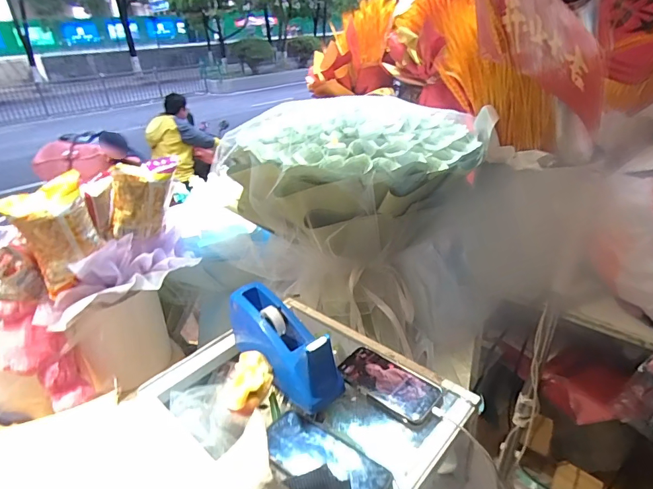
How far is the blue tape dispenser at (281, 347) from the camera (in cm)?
62.8
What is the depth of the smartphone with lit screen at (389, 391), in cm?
59.6
